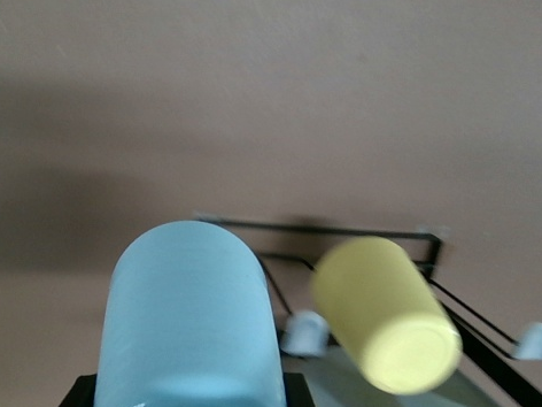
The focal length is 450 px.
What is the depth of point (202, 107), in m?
0.345
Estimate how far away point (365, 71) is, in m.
0.357
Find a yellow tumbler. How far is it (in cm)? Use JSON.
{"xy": [387, 315], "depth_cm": 25.2}
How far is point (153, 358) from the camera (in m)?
0.126
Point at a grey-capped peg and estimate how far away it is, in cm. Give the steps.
Location: (303, 335)
Edges: (303, 357), (308, 311)
Apparent size = sqrt((308 - 303)**2 + (357 - 311)**2) = 46 px
Actual size ~ 3.1 cm
Depth = focal length * actual size / apparent size = 450 * 3.1 / 46 = 30.3 cm
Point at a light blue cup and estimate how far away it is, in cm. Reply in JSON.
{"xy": [191, 356], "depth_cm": 12.4}
